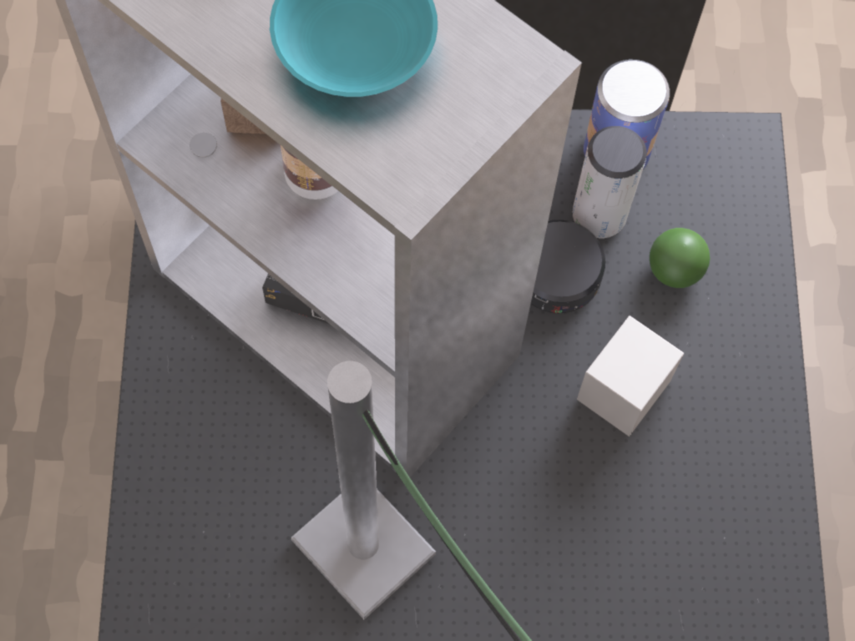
3D dist the spot at 745,433 to the ball at 679,258 (cm) = 17
camera-to-can at 609,180 distance (cm) = 136
farther from viewpoint the spot at 763,577 vs the bowl at 353,42 = spot at 763,577
